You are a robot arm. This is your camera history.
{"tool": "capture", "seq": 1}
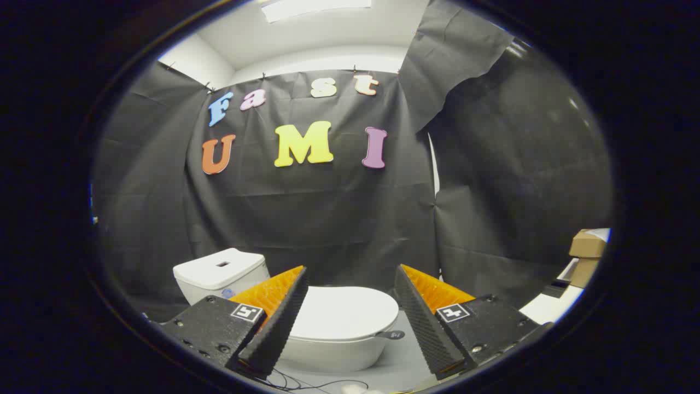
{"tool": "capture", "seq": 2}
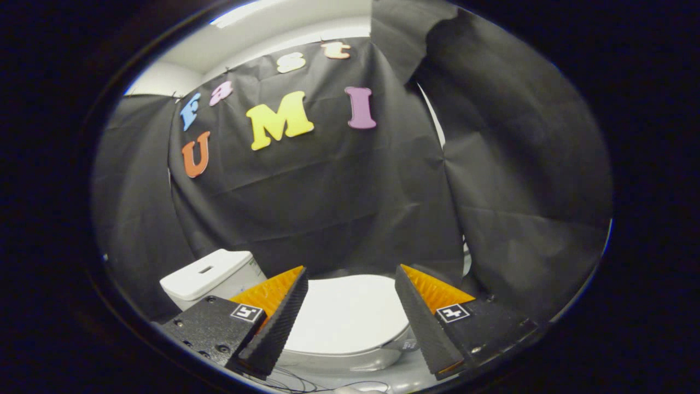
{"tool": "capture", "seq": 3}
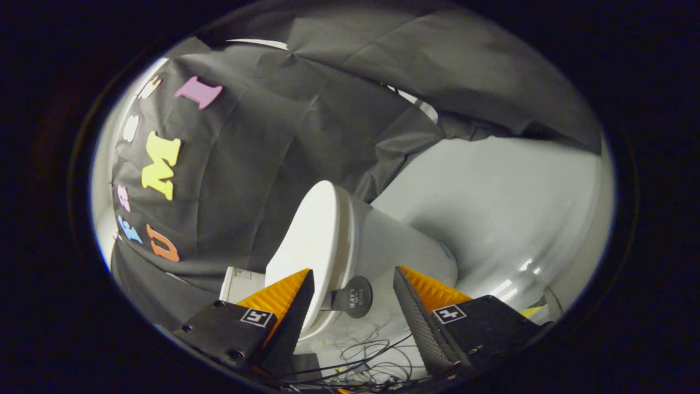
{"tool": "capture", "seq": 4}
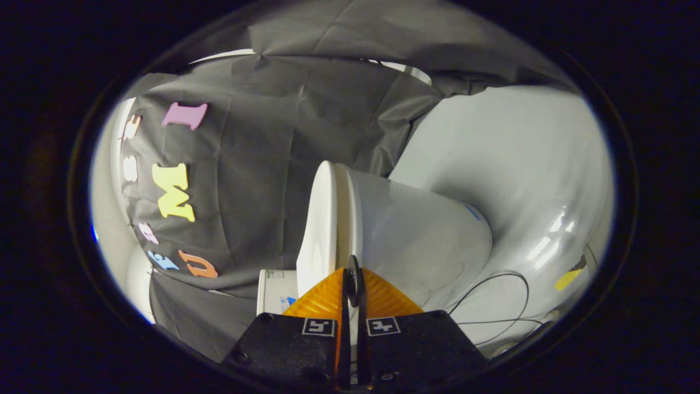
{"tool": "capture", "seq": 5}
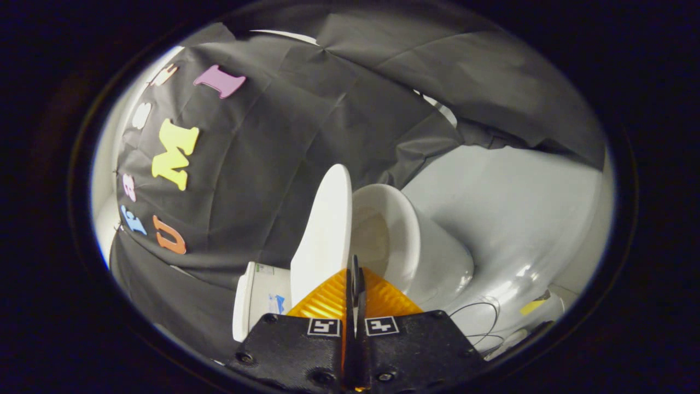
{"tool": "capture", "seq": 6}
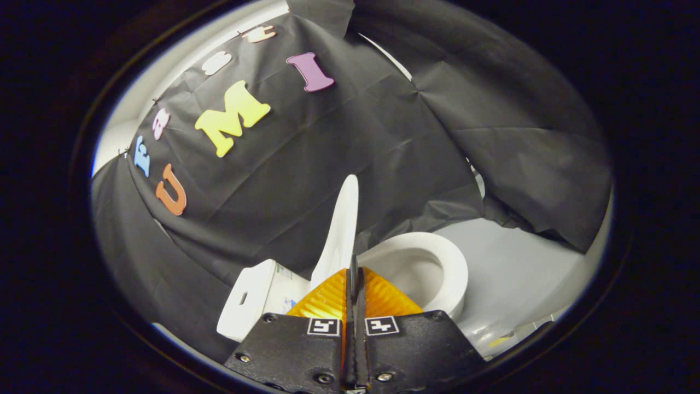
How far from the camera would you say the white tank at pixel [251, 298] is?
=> 35.3 cm
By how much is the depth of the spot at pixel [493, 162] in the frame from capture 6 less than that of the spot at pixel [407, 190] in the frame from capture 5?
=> 32.6 cm
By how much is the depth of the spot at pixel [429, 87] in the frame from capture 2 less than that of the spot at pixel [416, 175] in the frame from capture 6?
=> 34.7 cm
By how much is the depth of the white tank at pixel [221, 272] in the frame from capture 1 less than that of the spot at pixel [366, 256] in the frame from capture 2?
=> 71.7 cm
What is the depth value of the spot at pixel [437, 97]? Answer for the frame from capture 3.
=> 45.0 cm
